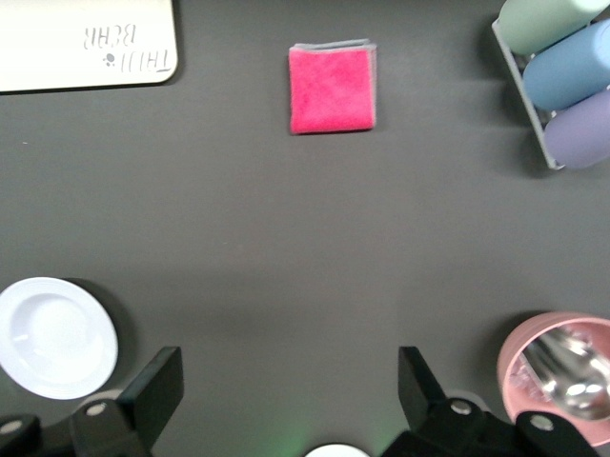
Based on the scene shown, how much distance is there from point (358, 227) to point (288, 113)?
20.1 centimetres

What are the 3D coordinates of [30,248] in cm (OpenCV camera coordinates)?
(-47.2, 3.2, 62.0)

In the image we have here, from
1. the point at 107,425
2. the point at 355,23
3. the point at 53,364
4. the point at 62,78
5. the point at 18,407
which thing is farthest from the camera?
the point at 18,407

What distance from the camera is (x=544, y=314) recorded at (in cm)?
54.8

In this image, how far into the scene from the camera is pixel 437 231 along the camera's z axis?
0.56m

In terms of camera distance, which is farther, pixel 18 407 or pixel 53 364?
pixel 18 407

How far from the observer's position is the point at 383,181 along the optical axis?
0.55 meters

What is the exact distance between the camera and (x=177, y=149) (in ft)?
1.86

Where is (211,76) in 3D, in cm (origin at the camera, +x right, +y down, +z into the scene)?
(-14.3, -22.7, 54.2)

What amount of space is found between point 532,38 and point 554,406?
0.52m

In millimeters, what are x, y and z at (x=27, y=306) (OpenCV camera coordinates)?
(-474, 129, 617)

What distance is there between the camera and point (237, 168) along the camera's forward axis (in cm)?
56.6

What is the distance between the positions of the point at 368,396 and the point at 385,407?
1.40 inches

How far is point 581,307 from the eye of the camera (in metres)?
0.57

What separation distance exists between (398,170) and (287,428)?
1.589ft

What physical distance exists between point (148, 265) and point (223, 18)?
39.8 centimetres

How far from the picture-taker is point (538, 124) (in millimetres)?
510

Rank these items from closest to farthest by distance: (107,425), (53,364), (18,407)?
1. (107,425)
2. (53,364)
3. (18,407)

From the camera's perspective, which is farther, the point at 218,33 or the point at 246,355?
the point at 246,355

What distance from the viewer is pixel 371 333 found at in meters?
0.60

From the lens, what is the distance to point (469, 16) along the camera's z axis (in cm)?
50.2

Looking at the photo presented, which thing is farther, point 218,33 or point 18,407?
point 18,407

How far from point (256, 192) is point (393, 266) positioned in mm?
241
